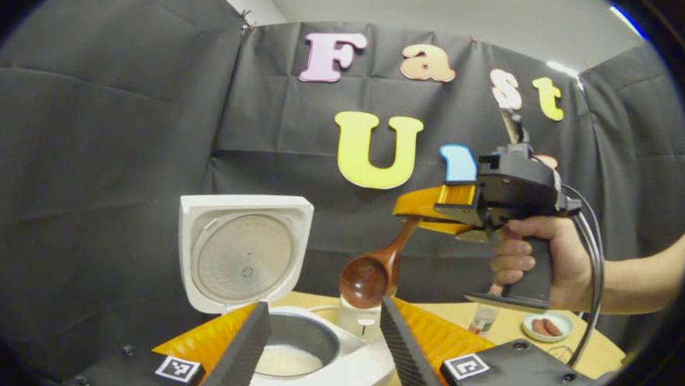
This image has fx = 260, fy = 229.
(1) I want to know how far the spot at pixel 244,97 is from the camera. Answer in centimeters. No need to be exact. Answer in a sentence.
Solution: The spot at pixel 244,97 is at a depth of 100 cm.
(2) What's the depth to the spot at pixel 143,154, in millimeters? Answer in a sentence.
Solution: The spot at pixel 143,154 sits 632 mm from the camera.
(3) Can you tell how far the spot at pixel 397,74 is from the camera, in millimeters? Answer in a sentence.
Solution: Relative to the camera, the spot at pixel 397,74 sits at a depth of 1015 mm.
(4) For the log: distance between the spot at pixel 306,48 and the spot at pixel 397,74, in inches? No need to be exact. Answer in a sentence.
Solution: The 3D distance between the spot at pixel 306,48 and the spot at pixel 397,74 comes to 18 in.
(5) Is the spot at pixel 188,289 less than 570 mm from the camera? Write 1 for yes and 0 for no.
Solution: 1
